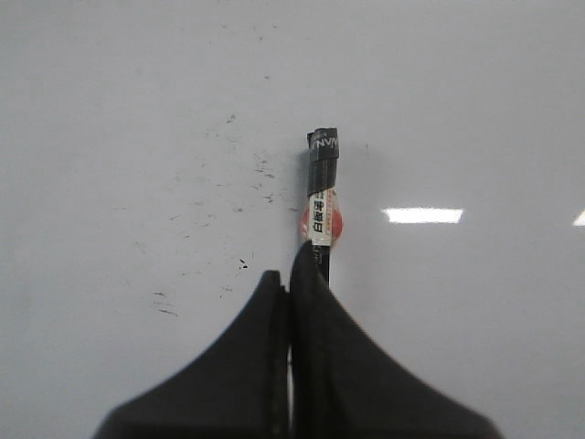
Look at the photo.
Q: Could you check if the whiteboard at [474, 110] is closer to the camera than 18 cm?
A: no
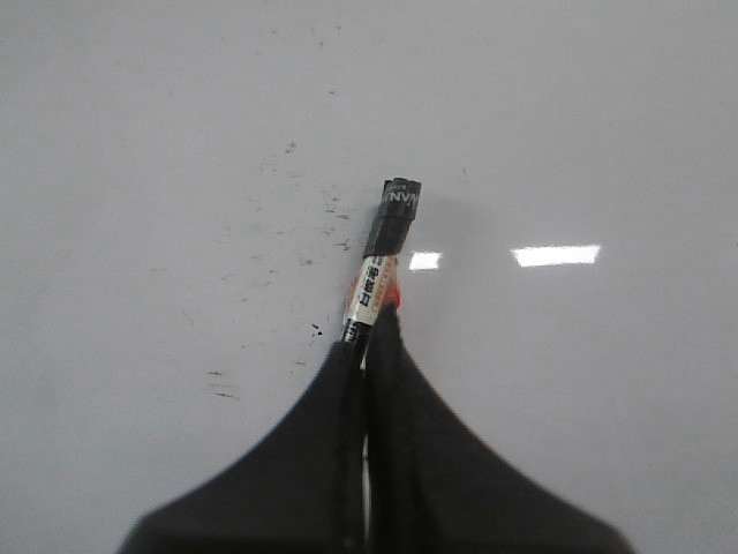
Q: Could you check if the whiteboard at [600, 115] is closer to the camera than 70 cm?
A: yes
